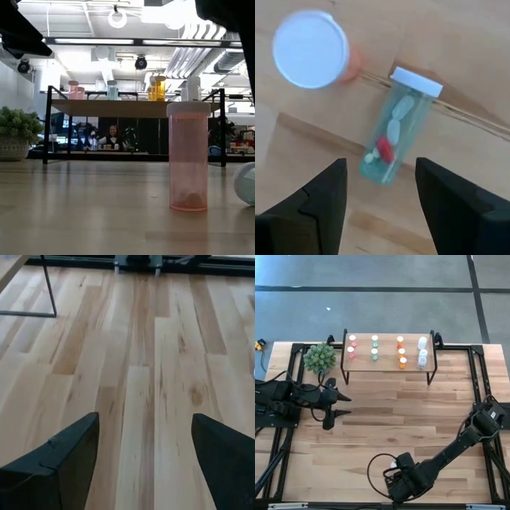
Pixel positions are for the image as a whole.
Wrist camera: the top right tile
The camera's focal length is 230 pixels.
Could you tell me the width of the pink bottle @ x=314, y=50?

3 cm

Which object has the greater depth, the green bottle @ x=396, y=134 or the pink bottle @ x=314, y=50?

The green bottle

